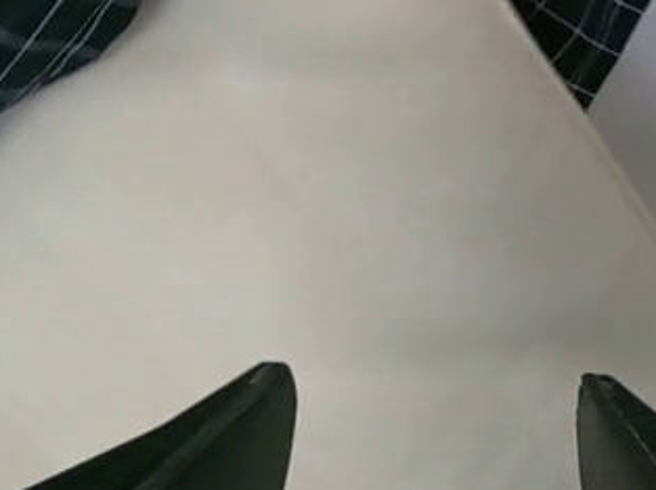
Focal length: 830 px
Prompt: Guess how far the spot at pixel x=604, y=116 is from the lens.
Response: ~29.9 cm

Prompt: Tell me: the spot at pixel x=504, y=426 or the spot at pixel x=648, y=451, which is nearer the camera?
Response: the spot at pixel x=648, y=451

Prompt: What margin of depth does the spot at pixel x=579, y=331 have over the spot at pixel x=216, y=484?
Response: ~16.4 cm

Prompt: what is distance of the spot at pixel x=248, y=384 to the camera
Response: ~13.2 cm

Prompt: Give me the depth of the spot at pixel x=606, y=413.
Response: ~11.2 cm

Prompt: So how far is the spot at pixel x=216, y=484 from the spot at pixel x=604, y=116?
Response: ~24.0 cm

